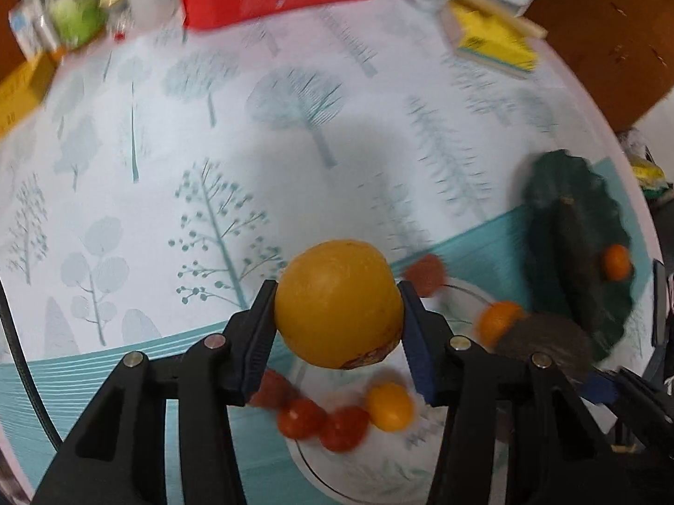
Keeping the green plate at (558, 174) where it is, which way must the big orange at (339, 302) be moved to reach it, right or left?

right

On screen, is the green plate at (558, 174) positioned down or up compared with the big orange at (339, 302)?

up

Does the big orange at (339, 302) measure over 10 centimeters across?

no

To reach where the big orange at (339, 302) sits, must the green plate at (558, 174) move closer to the camera or farther from the camera?

closer

